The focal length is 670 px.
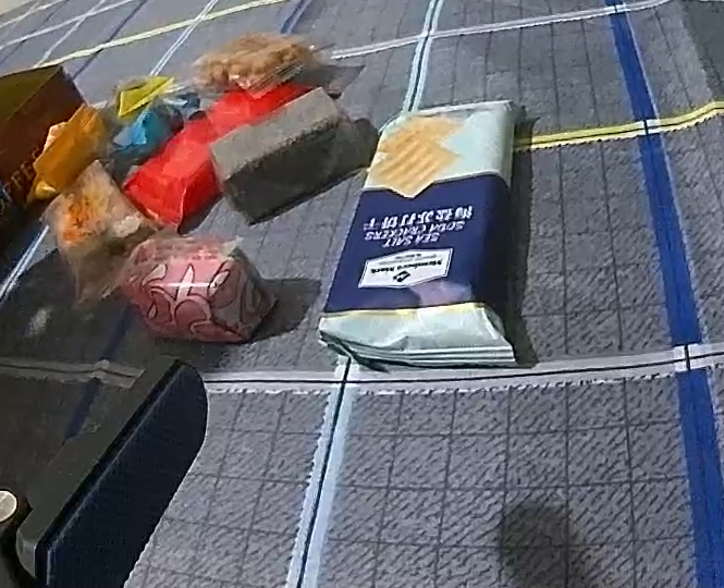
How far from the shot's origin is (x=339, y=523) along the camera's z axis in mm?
182

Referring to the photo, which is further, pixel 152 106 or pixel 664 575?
pixel 152 106

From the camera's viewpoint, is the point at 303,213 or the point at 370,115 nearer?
the point at 303,213

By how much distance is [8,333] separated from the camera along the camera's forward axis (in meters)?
0.29

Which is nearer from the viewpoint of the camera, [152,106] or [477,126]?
[477,126]

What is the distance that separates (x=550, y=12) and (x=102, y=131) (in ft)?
0.85

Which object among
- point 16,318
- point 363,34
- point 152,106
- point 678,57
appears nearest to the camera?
point 678,57

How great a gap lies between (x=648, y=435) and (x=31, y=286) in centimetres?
28.6

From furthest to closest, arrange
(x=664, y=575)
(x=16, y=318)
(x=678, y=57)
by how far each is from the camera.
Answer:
1. (x=16, y=318)
2. (x=678, y=57)
3. (x=664, y=575)

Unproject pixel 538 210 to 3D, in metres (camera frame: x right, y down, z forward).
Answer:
(0.063, -0.029, 0.233)

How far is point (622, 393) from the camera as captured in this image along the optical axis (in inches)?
6.96

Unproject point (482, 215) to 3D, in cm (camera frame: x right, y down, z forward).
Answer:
(4.0, -2.6, 21.8)

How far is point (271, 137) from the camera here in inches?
10.90

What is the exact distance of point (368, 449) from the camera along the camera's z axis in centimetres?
19.5

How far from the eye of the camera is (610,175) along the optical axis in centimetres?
23.1

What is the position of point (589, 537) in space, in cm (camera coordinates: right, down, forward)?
(5.3, 6.3, 15.4)

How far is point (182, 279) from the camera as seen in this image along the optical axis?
0.23 m

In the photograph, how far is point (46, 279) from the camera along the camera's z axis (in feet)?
1.02

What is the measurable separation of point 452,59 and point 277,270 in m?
0.15

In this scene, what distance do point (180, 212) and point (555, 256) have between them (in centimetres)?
16.9

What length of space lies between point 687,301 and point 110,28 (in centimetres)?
56.0

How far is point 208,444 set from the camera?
0.705 feet

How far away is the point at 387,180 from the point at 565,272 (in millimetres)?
77
